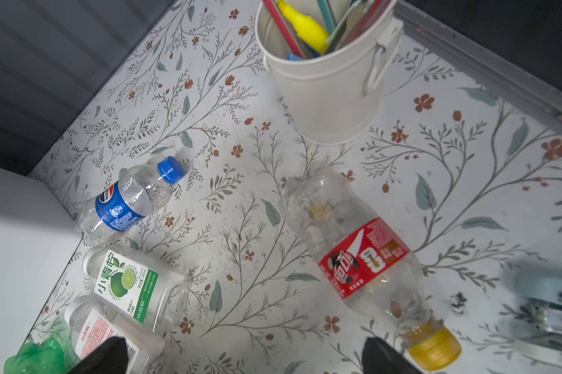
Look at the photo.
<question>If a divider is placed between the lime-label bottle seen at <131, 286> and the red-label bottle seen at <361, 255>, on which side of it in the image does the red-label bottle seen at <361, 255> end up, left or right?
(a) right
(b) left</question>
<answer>(a)</answer>
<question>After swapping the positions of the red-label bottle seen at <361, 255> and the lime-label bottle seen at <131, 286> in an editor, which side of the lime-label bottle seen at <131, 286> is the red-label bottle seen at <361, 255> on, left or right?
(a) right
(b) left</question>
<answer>(b)</answer>
